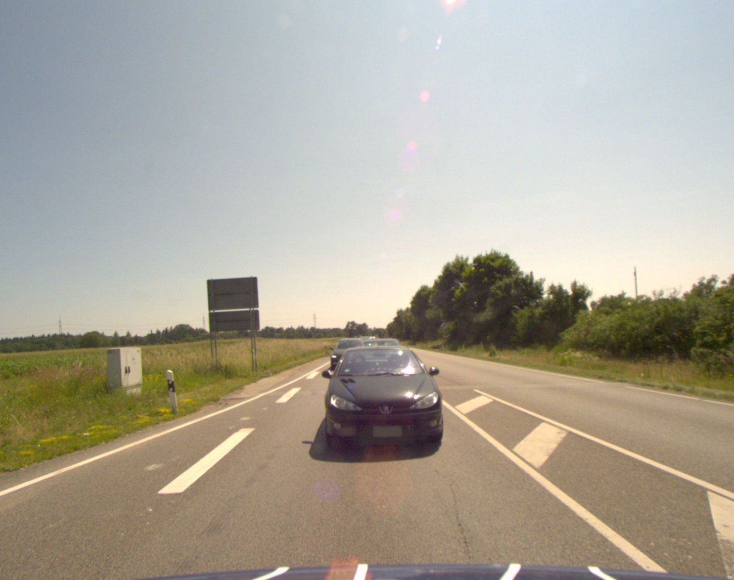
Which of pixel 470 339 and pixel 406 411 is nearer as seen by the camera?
pixel 406 411

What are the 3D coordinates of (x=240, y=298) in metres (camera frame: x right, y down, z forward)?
(-5.71, 0.46, 20.30)

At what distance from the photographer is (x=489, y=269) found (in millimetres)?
47608

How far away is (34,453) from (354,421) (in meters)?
5.29

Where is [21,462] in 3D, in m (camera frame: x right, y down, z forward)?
(-5.04, 2.51, 6.27)

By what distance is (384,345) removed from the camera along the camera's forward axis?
1469 cm

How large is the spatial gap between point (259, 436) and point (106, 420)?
4565 millimetres

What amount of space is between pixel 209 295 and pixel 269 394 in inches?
340

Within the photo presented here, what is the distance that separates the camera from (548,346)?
29575 mm

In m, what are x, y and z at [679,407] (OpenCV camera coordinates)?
(6.59, 2.49, 9.33)

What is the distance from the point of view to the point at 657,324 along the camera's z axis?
1905 centimetres

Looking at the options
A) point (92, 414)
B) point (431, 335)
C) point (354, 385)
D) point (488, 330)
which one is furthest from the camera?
point (431, 335)

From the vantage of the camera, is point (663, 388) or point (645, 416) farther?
point (663, 388)

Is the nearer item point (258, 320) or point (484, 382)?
point (484, 382)

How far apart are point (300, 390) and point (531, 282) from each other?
1152 inches

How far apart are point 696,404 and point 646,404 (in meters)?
0.95

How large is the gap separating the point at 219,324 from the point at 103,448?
13.5 m

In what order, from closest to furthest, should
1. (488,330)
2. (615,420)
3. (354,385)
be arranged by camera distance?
(354,385)
(615,420)
(488,330)

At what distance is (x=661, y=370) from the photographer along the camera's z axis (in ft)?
56.0

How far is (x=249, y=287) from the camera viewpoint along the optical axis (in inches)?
801

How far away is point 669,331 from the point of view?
1862 cm

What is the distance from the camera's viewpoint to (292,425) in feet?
28.0

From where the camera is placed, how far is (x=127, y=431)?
8169 millimetres
